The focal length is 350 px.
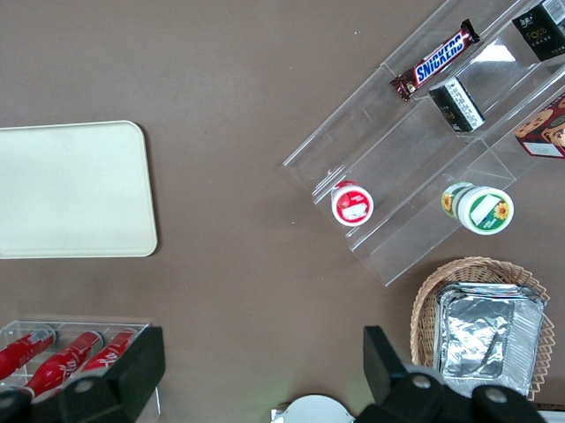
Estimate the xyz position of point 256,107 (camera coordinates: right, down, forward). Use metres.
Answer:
(-0.052, -0.167, 0.579)

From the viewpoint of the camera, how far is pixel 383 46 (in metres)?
0.54

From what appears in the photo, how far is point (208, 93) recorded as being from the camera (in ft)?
1.91

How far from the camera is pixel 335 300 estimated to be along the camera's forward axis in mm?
644

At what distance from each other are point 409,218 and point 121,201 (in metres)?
0.51

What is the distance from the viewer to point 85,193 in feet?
2.09

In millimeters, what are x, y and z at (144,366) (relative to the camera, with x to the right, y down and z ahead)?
(-52, 57, 127)

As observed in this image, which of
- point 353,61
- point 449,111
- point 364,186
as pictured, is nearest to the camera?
point 449,111

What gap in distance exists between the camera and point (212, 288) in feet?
2.16

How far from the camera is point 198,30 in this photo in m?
0.56

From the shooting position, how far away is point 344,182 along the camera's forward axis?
0.48 metres

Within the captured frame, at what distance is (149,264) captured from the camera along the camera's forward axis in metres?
0.66

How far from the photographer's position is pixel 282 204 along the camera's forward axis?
24.08 inches

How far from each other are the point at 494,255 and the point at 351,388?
364mm

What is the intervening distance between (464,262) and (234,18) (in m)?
0.53

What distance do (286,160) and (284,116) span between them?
0.239ft

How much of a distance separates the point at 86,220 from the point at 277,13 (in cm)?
49.2

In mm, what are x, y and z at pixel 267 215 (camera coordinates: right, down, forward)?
(-35, 12, 617)

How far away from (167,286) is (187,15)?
47.3 cm

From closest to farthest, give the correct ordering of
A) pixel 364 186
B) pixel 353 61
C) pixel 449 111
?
pixel 449 111
pixel 353 61
pixel 364 186

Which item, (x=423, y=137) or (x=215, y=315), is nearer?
(x=423, y=137)

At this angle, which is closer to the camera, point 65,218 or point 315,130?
point 315,130

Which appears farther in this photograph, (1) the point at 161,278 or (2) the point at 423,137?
(1) the point at 161,278
